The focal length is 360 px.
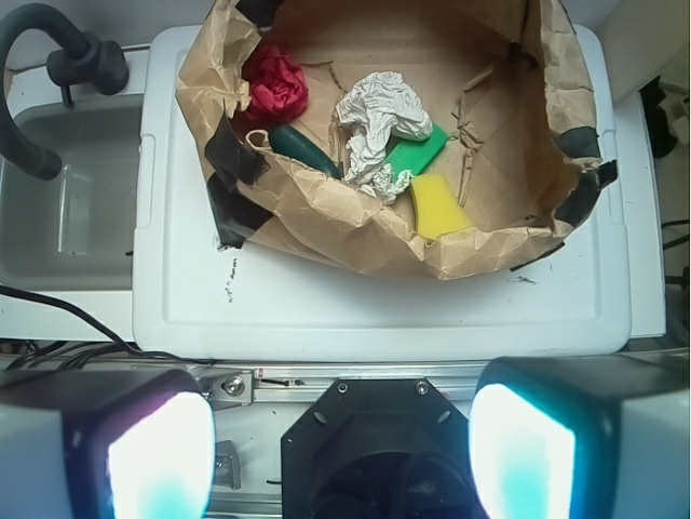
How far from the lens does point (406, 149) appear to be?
10.36 inches

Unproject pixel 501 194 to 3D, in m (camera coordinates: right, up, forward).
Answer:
(0.134, 0.055, 0.271)

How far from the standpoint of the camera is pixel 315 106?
280 mm

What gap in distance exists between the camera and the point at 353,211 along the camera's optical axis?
18.1 centimetres

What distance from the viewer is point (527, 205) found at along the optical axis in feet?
0.870

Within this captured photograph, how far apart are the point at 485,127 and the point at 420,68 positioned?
71mm

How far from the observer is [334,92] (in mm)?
283

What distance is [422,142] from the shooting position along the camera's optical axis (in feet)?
0.870

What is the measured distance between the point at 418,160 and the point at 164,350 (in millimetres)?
241

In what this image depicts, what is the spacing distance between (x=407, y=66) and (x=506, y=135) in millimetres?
97

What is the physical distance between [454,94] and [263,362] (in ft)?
0.857

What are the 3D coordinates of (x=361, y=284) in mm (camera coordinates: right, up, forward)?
(25, -15, 272)

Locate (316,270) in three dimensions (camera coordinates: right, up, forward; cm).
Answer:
(-0.9, -0.5, 27.4)

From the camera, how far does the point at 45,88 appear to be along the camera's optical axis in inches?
11.91

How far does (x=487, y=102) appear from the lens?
27.9 cm

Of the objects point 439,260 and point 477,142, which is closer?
point 439,260

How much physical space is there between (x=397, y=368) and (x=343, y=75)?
23.5 centimetres

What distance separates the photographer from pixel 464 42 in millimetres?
274

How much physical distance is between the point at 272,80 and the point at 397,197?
124 mm

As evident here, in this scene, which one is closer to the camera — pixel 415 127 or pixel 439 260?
pixel 439 260
